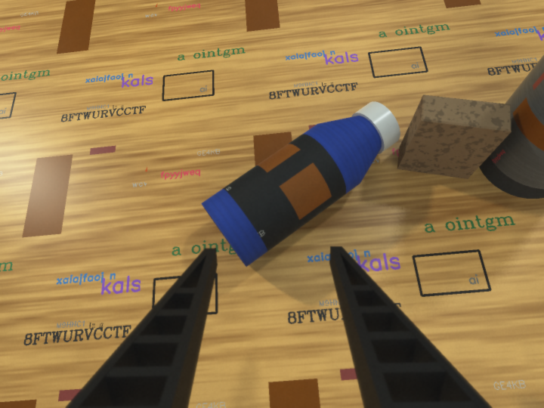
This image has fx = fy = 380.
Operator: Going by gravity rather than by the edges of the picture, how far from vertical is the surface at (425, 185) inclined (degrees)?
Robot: 90
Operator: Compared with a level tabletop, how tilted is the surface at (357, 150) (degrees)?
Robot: 39
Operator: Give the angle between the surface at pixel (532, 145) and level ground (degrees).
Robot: 90
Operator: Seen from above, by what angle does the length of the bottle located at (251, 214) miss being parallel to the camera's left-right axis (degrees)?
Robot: 36
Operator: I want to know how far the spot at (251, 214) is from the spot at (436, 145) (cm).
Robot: 11.3
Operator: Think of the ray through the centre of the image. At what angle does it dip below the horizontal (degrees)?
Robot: 68
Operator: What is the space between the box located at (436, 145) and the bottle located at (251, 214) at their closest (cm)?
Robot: 0.4
